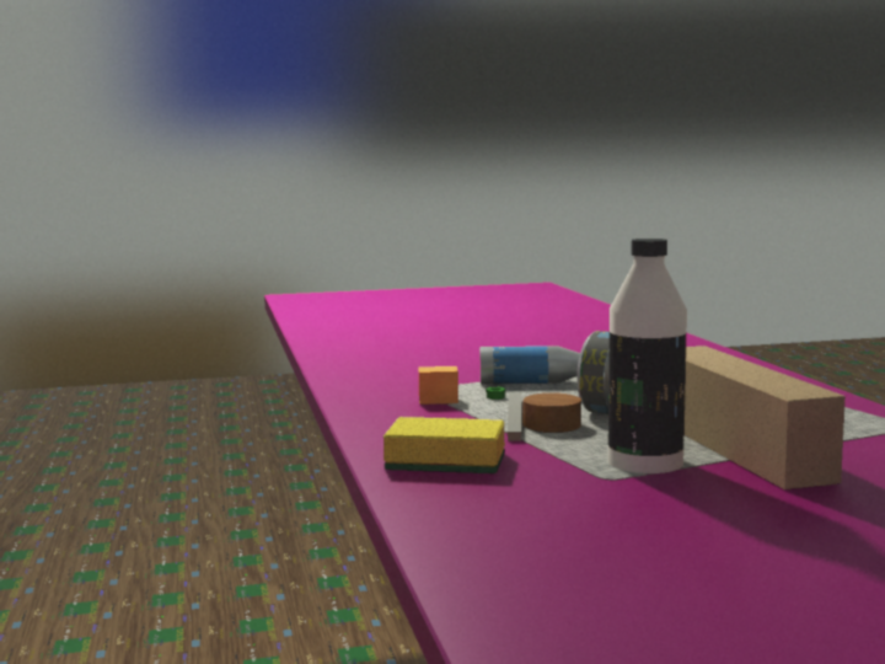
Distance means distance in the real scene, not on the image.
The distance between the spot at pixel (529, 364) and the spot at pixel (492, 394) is 3.1 inches.
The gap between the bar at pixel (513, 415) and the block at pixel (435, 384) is 2.2 inches.
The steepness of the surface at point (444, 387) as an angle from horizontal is 90 degrees.
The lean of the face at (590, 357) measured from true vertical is 32 degrees.
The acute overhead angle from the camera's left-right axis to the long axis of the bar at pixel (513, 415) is 86 degrees.
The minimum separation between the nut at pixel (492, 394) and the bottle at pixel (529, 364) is 1.7 inches.
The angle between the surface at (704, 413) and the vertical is 0 degrees.
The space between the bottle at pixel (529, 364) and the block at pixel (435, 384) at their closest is 2.2 inches.
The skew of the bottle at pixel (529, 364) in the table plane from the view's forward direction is 89 degrees.
